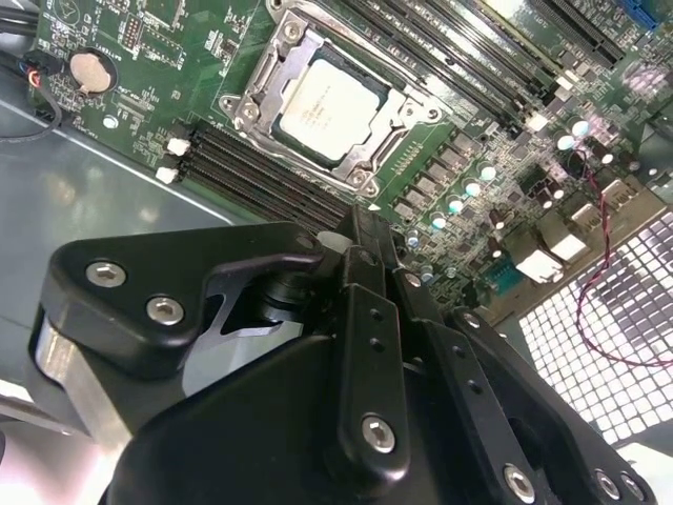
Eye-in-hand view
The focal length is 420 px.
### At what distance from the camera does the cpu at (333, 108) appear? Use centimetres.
21.6 cm.

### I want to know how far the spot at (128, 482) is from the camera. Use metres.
0.050 m.

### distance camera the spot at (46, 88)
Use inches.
8.4 in.

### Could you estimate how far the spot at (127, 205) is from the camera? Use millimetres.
228 mm.

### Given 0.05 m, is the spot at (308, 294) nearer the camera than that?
No.

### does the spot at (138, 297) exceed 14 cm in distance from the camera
No.

